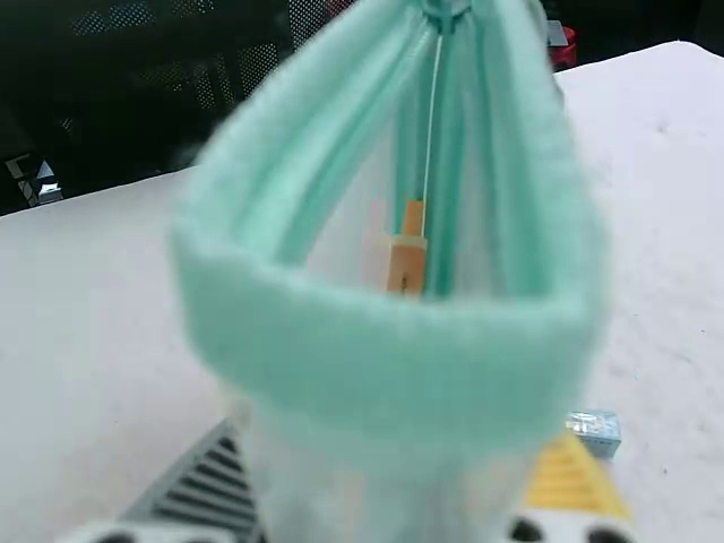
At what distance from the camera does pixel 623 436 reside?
0.240 m

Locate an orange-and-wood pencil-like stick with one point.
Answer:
(406, 255)

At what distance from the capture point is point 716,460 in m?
0.227

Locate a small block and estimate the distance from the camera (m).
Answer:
(592, 429), 0.237 m

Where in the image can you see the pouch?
(375, 363)
